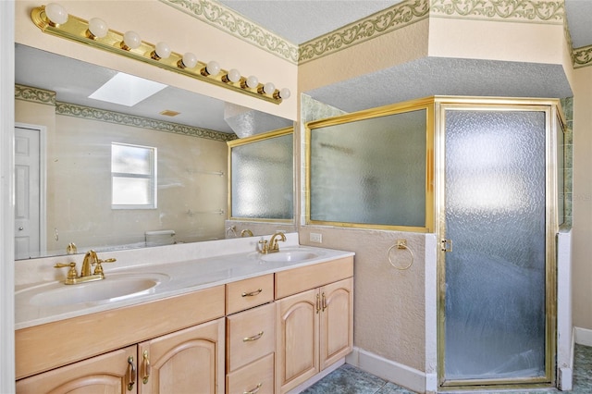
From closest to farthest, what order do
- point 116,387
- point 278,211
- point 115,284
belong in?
point 116,387
point 115,284
point 278,211

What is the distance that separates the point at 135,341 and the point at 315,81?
2.12m

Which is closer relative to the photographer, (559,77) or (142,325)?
(142,325)

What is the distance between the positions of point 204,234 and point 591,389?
2.63 meters

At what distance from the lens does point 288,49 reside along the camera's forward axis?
2625mm

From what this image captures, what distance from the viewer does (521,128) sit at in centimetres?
204

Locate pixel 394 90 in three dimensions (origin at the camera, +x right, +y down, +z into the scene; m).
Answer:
(0.77, -0.83, 2.56)

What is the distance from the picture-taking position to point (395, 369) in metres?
2.15

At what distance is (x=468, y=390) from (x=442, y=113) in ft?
5.71

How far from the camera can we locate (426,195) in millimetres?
2068

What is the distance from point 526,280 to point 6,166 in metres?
2.55

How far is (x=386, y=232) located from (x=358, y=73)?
1.13 metres

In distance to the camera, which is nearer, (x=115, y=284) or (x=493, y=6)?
(x=115, y=284)

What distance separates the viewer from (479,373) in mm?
2084

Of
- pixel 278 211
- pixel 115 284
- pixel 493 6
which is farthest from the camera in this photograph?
pixel 278 211

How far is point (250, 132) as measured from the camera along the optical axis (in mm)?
2393

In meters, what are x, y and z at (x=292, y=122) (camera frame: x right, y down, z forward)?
(-0.03, -0.61, 2.68)

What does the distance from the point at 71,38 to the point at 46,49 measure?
0.12 meters

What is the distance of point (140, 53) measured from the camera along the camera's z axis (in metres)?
1.77

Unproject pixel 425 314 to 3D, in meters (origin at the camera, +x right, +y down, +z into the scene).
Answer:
(0.80, 0.73, 2.03)

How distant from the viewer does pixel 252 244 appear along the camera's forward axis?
238 cm

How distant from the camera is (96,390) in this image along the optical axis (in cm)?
114

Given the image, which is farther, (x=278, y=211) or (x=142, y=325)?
(x=278, y=211)
